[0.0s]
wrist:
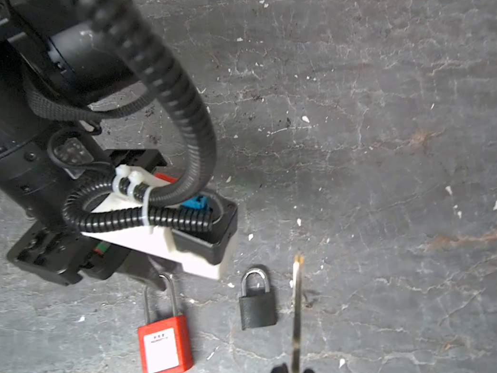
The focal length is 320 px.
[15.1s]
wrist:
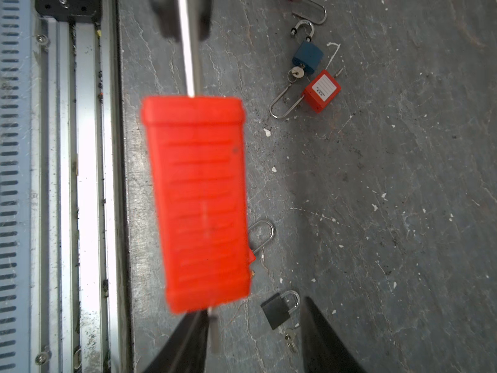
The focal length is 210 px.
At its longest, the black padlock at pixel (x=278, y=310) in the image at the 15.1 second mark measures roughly 53 mm.
